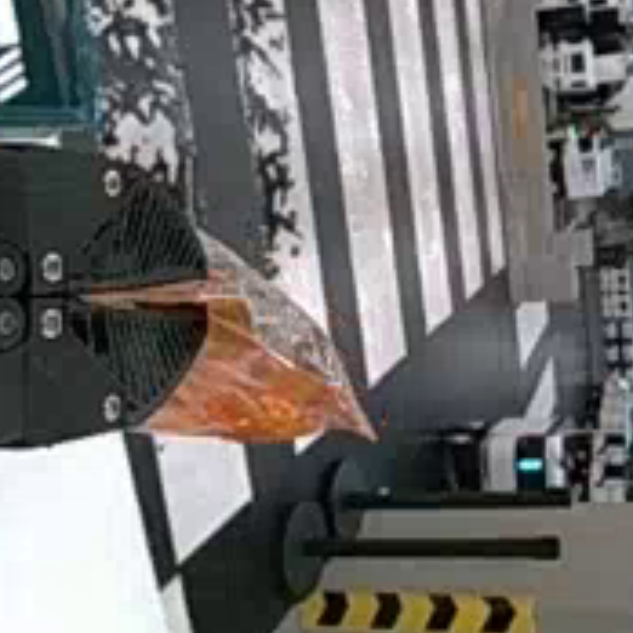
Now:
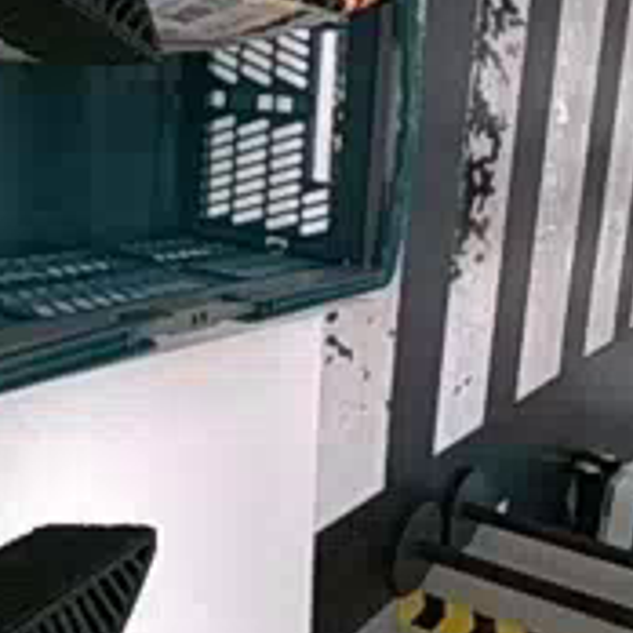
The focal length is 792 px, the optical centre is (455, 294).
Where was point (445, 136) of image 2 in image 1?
[229, 136]
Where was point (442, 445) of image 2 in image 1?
[303, 444]
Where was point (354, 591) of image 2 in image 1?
[248, 606]
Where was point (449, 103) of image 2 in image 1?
[226, 106]
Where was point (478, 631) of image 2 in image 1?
[384, 609]
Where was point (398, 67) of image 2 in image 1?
out of view
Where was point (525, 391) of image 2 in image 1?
[376, 376]
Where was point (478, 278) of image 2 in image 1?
[298, 271]
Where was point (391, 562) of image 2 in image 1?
[279, 567]
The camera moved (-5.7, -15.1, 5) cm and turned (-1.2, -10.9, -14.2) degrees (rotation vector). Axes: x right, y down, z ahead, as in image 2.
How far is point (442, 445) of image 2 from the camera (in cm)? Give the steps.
In image 1: (303, 444)
Lens distortion: small
Without the rotation = (303, 444) rotated by (1.2, 10.9, 14.2) degrees = (425, 401)
Disparity in y = 401 - 445 = -44 px
Pixels from centre = 401 - 294 = 107 px
Depth = (focal length * move down - pixels from centre * move ahead) / disparity = (792 * (-15.1) - 107 * 5) / (-44) = (-11959.2 - 535) / (-44) = -12494.2 / (-44) = 284.0 cm
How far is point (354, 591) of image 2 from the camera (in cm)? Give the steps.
In image 1: (248, 606)
Lens distortion: small
Without the rotation = (248, 606) rotated by (1.2, 10.9, 14.2) degrees = (338, 536)
Disparity in y = 536 - 591 = -55 px
Pixels from centre = 536 - 294 = 242 px
Depth = (focal length * move down - pixels from centre * move ahead) / disparity = (792 * (-15.1) - 242 * 5) / (-55) = (-11959.2 - 1210) / (-55) = -13169.2 / (-55) = 239.4 cm
